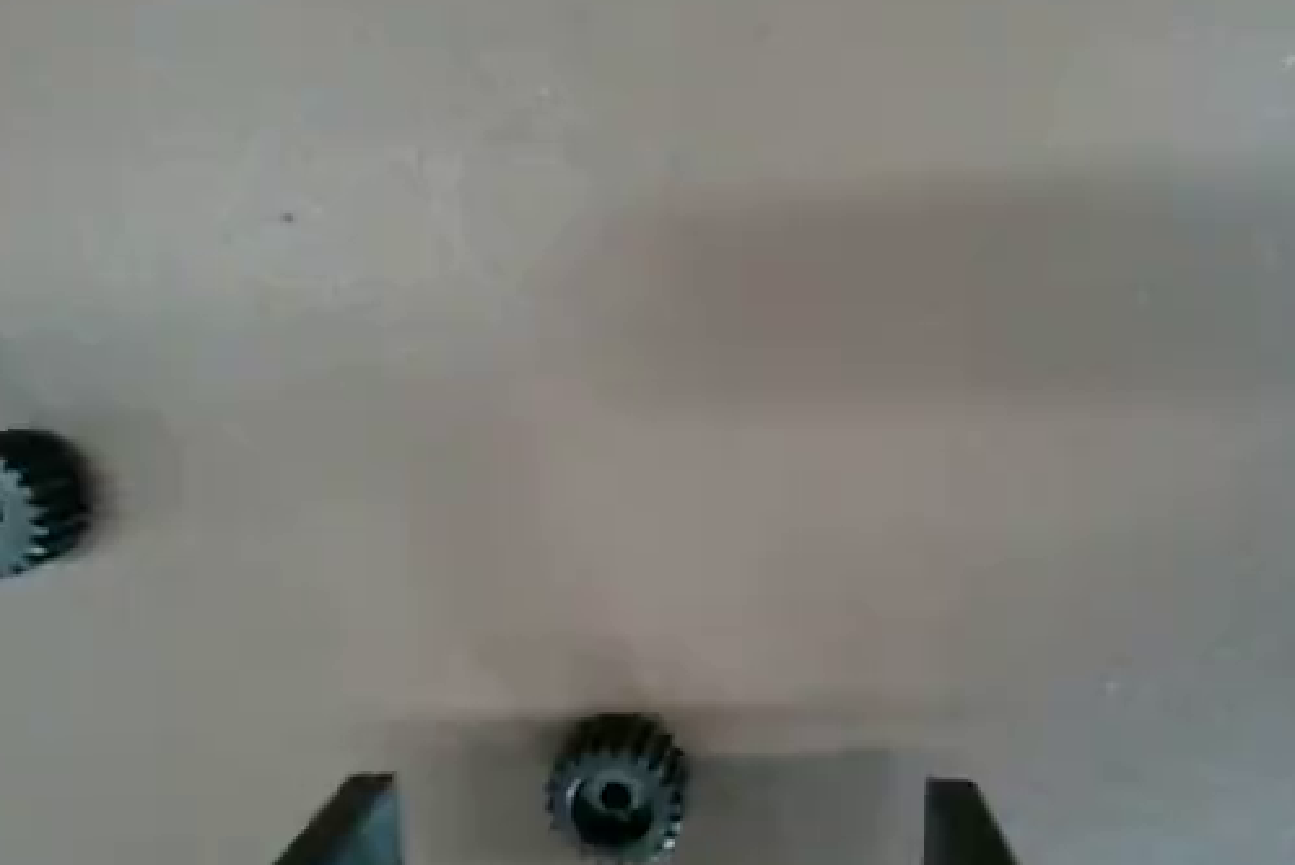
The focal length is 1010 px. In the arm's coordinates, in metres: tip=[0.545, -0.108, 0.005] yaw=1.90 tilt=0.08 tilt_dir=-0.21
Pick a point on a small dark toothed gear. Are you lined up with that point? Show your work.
Small dark toothed gear: at (3, 500)
Going straight down, the gripper lands at: (667, 803)
Gap right in the picture ≈ -0.099 m
Gap up in the picture ≈ 0.048 m
Picture right, in the arm's axes = (cos(yaw), sin(yaw)) = (cos(1.90), sin(1.90)) = (-0.323, 0.946)
Picture up, in the arm's axes = (-sin(yaw), cos(yaw)) = (-0.946, -0.323)
Move = gap right × picture right + gap up × picture up = -0.099 × (-0.323, 0.946) + 0.048 × (-0.946, -0.323) = (-0.013, -0.109) m
Goal = tip + move = (0.545, -0.108) + (-0.013, -0.109) = (0.532, -0.217) m
Distance to move = √((-0.013)² + (-0.109)²) = 0.110 m
Lined up (within 0.02 m)? 0.110 ≥ 0.02, so no
